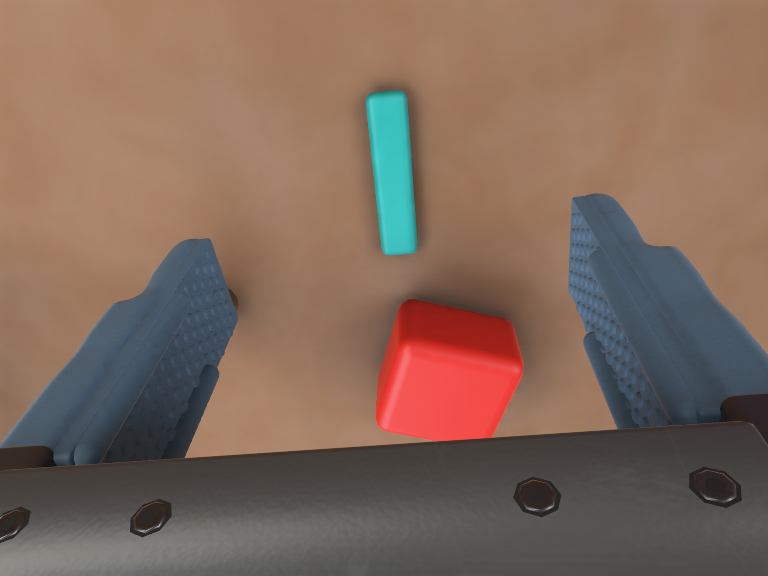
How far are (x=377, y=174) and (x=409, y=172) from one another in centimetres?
1.1

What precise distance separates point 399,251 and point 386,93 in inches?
2.33

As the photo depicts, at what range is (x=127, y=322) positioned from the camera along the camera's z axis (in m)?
0.118

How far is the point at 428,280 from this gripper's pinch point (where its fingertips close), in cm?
7.7

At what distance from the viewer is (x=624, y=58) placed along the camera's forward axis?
0.590 feet

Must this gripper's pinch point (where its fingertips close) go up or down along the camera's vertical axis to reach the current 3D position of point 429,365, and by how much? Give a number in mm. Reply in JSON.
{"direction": "down", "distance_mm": 36}

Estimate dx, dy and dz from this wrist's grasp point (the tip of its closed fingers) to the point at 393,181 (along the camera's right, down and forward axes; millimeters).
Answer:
(1, -31, 46)

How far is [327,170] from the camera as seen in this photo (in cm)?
20.5

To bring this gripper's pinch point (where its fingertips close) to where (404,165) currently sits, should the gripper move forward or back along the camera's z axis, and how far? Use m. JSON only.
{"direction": "forward", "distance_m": 0.043}

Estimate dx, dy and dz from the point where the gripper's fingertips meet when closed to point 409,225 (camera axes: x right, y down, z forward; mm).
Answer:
(7, -16, 56)

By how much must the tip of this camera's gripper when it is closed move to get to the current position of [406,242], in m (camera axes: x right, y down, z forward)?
(0.007, -0.010, 0.059)

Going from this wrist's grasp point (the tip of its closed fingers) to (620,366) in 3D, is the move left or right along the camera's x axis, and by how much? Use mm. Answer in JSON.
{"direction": "right", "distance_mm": 45}

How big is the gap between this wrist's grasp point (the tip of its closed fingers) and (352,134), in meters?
0.066

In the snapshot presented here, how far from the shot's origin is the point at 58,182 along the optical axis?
211 millimetres

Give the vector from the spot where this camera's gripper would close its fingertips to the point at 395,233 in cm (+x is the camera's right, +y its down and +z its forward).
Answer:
(0.2, -1.4, 5.7)

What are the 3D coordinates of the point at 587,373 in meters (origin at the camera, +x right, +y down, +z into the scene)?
(0.092, 0.039, 0.252)

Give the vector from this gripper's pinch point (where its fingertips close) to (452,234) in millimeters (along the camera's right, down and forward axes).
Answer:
(25, -14, 63)

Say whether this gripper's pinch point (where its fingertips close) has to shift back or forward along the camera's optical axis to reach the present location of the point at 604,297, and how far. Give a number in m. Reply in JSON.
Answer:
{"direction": "back", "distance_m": 0.034}

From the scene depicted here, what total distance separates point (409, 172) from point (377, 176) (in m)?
0.011

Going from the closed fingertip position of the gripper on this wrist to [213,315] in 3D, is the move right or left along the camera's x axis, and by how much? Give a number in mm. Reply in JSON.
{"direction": "left", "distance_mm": 47}
